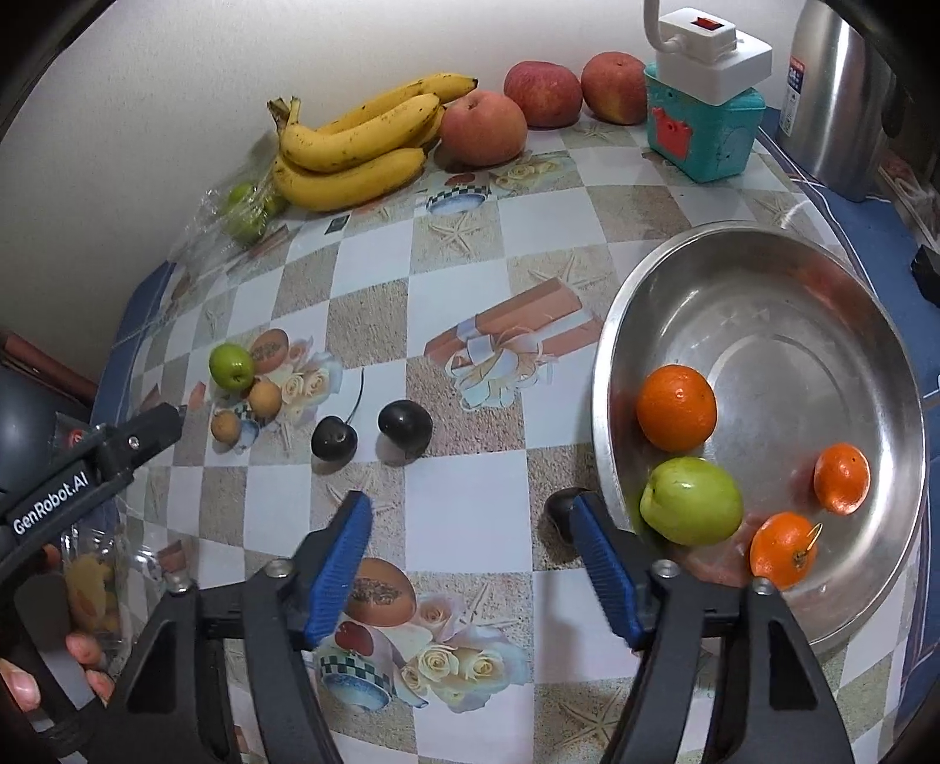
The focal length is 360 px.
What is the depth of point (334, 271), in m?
0.258
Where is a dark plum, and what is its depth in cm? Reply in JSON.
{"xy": [403, 424], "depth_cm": 17.7}
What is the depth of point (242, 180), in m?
0.344
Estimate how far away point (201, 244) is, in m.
0.305
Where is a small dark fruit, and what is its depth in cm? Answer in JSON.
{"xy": [557, 510], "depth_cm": 14.6}
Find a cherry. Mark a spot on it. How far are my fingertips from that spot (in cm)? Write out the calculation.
Where the fingertips would meet: at (471, 503), depth ≈ 12.9 cm
Cherry: at (332, 438), depth ≈ 19.2 cm
Forward = object depth - fingertip depth = 19.2 - 12.9 = 6.3 cm
Right of the fingertips ≈ -7.8 cm
Down from the fingertips ≈ -1.7 cm
Total distance = √(forward² + right² + down²) = √(6.3² + (-7.8)² + (-1.7)²) = 10.2 cm
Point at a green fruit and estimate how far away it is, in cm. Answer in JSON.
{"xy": [690, 499], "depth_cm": 11.7}
